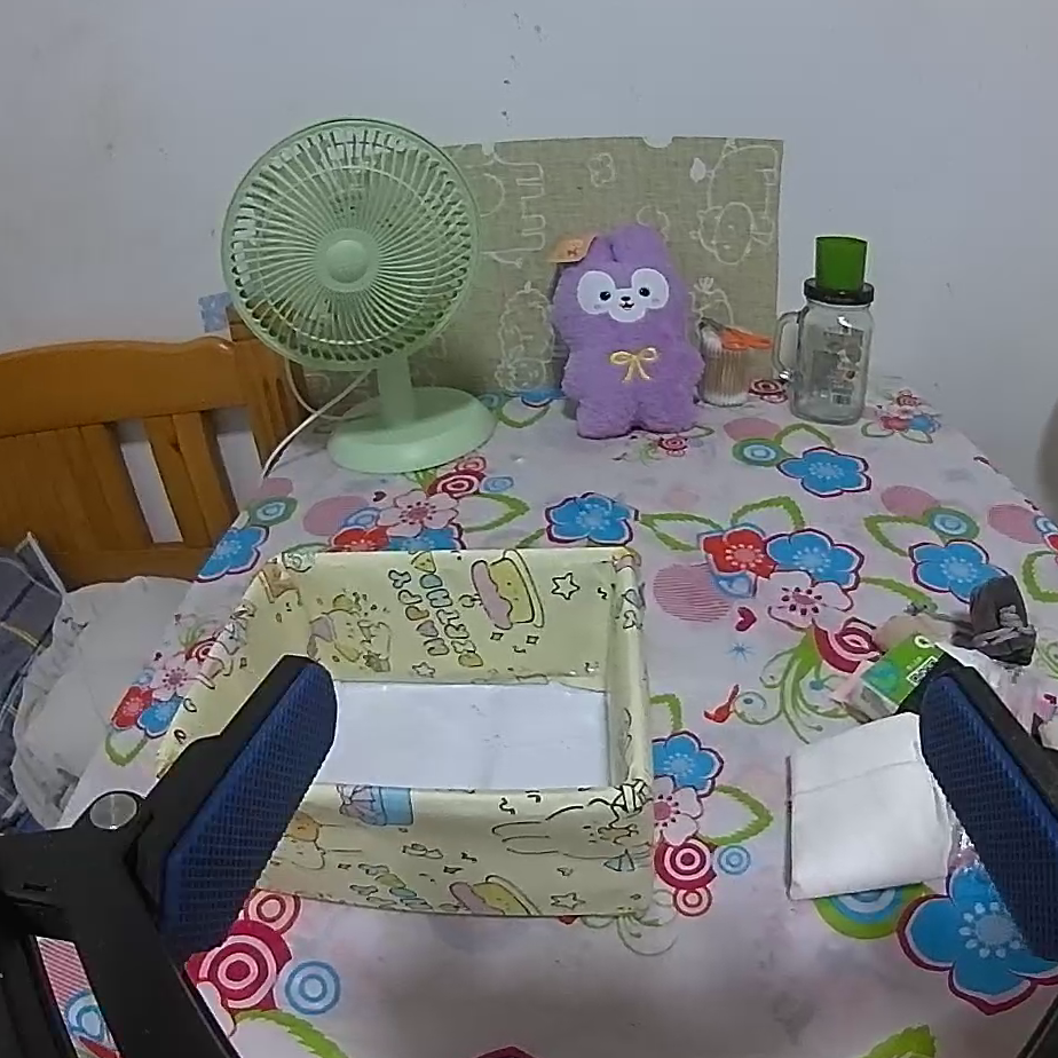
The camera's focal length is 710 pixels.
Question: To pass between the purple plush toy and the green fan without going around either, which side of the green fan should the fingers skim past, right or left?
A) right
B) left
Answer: A

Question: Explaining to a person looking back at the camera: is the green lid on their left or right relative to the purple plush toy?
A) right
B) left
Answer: B

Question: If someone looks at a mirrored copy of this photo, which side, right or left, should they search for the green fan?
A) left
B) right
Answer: B

